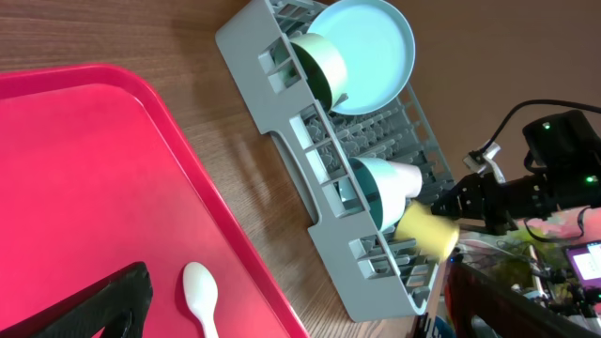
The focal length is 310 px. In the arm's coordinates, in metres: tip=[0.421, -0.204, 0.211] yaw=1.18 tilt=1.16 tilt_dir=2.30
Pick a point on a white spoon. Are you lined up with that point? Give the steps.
White spoon: pixel (199, 281)
Going straight down, the gripper lands at: (97, 313)
Error right in the image ≈ 0.078 m
Error up in the image ≈ 0.032 m
Image right, in the arm's axes = (cos(yaw), sin(yaw)) = (cos(1.18), sin(1.18)) = (0.381, 0.925)
Image up, in the arm's axes = (-sin(yaw), cos(yaw)) = (-0.925, 0.381)
Move = error right × image right + error up × image up = 0.078 × (0.381, 0.925) + 0.032 × (-0.925, 0.381) = (0.000, 0.084) m
Target = tip + move = (0.421, -0.204) + (0.000, 0.084) = (0.421, -0.120) m
Length of the move = √(0.000² + 0.084²) = 0.084 m
Lined up (within 0.02 m)? 0.084 ≥ 0.02, so no
